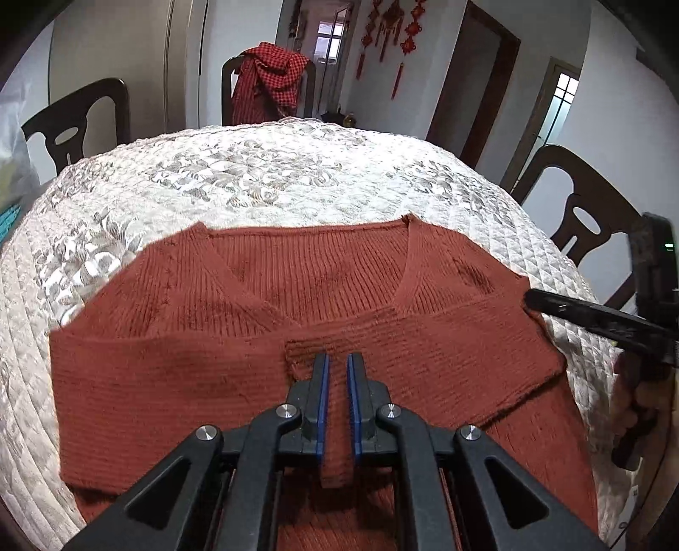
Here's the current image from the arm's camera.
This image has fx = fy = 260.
Query: How far does the camera sit from the spot at pixel [188, 140]? A rough figure will do. Spell it out.
Result: Three hundred thirty-nine millimetres.
Query: What's the z-distance of the red checked cloth seen at [272, 81] from the camera? A rough figure will do. Spell it out.
Result: Seven hundred fifty-one millimetres.
Query: What's the depth of the quilted white table cover seen at [263, 170] in this frame? A rough figure will do. Spell it out.
Result: Two hundred eighty-six millimetres.
Query: I'd like the distance from the camera to the spot at pixel [136, 273]. A rough figure will do. Spell it out.
Result: One hundred forty-four millimetres.
Query: Depth check: is the rust-red knitted V-neck sweater seen at [297, 288] in front of the spot at pixel [329, 117] from the camera's point of view?
Result: Yes.
Query: I'd like the distance from the camera to the spot at pixel [405, 141]. A rough figure will do. Spell it out.
Result: Four hundred ninety-two millimetres.
Query: what is distance of the spot at pixel [228, 219] to the camera
A rough figure will do. Spell it out.
Result: Two hundred fourteen millimetres.
Query: What's the camera's distance to the spot at pixel [153, 277]? A rough figure will do. Spell it out.
Result: One hundred forty-five millimetres.
